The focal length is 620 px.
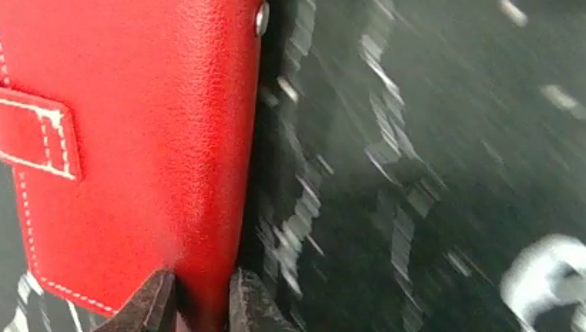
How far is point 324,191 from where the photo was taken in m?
0.143

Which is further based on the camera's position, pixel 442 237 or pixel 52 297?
pixel 52 297

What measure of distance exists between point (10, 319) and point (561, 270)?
17.6cm

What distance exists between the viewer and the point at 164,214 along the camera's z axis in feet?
0.459

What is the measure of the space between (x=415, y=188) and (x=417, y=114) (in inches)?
0.62

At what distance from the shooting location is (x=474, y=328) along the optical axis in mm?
135

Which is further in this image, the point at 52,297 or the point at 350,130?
the point at 52,297

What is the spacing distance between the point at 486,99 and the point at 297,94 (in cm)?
4.0

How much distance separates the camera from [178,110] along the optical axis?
12.7 centimetres

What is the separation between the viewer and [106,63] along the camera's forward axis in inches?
5.17

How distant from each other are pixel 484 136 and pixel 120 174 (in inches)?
3.12

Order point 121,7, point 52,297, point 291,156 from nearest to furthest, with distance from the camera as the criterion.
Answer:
1. point 121,7
2. point 291,156
3. point 52,297

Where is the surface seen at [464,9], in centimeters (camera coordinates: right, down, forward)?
(3.2, -2.9, 12.1)

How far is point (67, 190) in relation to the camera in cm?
15.1

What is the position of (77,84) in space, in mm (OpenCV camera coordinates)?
(-49, -18, 137)

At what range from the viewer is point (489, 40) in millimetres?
121

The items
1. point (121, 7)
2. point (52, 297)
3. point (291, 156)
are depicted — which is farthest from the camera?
point (52, 297)

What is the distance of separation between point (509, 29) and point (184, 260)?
8.4 cm

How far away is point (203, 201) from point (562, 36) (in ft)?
0.249

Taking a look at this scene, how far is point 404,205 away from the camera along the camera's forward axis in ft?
0.444

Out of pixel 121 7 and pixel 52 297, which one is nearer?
pixel 121 7

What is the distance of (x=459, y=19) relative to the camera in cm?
12.2

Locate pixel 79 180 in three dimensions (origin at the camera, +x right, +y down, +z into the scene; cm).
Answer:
(-5.3, 0.3, 14.8)
